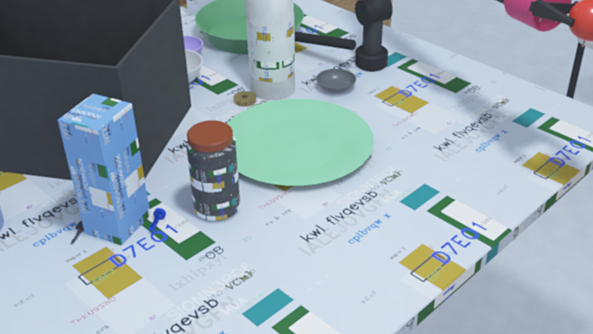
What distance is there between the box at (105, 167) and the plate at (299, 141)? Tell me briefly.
Roughly 0.39 metres.
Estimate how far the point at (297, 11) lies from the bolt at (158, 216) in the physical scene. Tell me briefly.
approx 0.72 metres
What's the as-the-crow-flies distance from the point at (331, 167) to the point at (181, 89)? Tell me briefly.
Looks like 0.32 metres.
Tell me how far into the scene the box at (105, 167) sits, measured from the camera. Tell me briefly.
About 1.00 metres.
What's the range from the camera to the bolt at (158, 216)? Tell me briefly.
Close to 1.12 metres.
